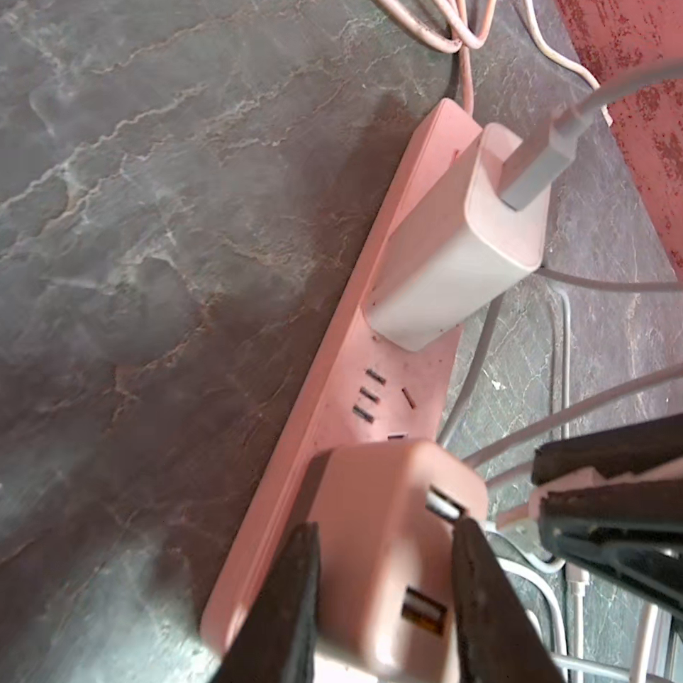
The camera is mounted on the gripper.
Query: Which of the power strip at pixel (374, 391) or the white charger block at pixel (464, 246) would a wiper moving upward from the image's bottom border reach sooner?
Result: the power strip
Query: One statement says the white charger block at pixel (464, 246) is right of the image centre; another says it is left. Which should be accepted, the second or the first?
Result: the first
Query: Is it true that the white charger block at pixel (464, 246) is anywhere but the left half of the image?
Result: yes
